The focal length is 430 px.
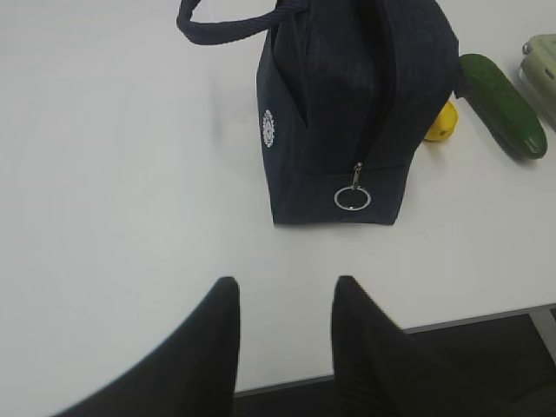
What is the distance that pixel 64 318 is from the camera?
14.03 inches

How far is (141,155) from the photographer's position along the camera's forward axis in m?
0.462

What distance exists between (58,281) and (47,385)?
0.085m

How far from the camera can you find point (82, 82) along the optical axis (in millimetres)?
523

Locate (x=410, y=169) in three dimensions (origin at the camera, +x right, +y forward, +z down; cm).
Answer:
(14.6, 47.5, -2.6)

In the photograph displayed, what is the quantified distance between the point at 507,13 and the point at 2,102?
0.719 m

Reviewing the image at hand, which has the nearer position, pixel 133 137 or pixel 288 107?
pixel 288 107

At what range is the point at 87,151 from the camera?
1.511 feet

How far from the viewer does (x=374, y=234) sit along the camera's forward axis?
1.383 ft

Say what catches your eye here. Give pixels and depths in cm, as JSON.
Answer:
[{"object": "lunch bag", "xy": [347, 103], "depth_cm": 30.3}]

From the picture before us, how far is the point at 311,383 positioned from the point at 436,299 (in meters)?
0.136

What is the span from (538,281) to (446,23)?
25.3cm

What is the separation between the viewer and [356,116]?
1.012 ft

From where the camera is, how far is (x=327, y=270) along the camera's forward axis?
0.396 meters

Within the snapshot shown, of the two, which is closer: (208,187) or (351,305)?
(351,305)

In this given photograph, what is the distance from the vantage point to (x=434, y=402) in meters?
0.064

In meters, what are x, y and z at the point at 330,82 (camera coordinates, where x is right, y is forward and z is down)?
(0.036, 0.296, -0.077)

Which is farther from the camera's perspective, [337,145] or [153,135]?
[153,135]
